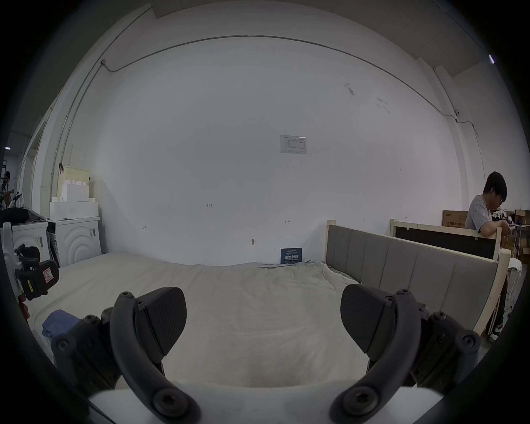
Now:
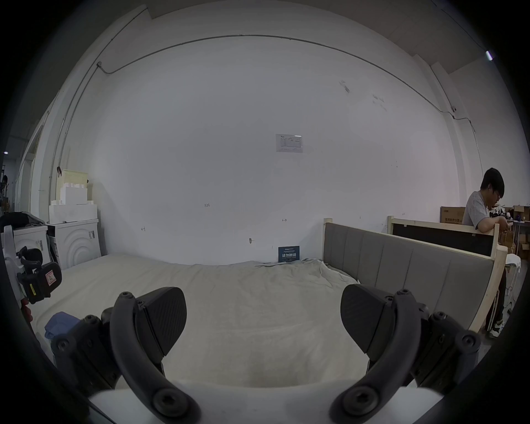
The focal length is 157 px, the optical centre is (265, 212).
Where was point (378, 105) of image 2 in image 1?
[382, 107]
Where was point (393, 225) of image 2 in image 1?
[396, 228]
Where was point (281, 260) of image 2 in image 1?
[283, 262]
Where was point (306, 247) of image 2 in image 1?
[308, 249]
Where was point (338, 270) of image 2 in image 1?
[341, 273]
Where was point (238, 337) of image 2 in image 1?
[240, 339]
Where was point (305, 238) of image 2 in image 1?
[308, 240]
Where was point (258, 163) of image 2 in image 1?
[261, 163]
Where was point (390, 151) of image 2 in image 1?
[393, 154]
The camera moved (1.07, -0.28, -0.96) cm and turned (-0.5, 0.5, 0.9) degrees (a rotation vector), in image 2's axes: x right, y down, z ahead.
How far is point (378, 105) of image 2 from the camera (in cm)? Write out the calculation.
Match in image 1: (382, 107)
Lens distortion: too large to triangulate
Depth ≈ 128.3 cm
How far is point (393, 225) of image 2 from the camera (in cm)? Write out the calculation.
Match in image 1: (396, 228)
Lens distortion: too large to triangulate
Depth ≈ 128.8 cm
